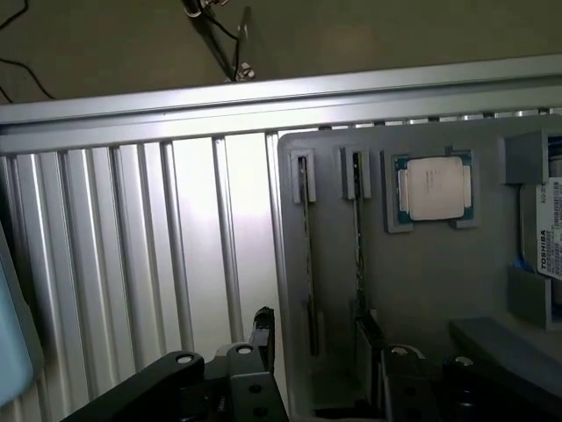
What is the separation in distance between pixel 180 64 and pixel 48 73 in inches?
17.03

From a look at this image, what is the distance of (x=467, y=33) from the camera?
109.4 centimetres

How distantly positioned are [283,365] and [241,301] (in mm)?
60

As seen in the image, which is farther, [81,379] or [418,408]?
[81,379]

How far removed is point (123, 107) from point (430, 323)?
0.909 feet

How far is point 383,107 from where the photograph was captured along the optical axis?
0.252m

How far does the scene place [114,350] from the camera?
27.0 cm

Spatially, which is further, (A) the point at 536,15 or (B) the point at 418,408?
(A) the point at 536,15

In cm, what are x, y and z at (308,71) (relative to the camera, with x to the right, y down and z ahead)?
(9.0, -45.8, 110.1)

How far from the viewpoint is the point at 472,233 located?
247 millimetres

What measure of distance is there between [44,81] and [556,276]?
4.542 feet

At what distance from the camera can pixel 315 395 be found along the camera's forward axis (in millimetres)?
233

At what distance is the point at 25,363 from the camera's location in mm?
232

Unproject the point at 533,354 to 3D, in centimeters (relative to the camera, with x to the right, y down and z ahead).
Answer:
(14.2, 7.8, 19.1)

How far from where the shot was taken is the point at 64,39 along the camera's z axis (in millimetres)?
1106

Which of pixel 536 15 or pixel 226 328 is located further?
pixel 536 15

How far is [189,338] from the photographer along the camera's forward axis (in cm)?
27.0

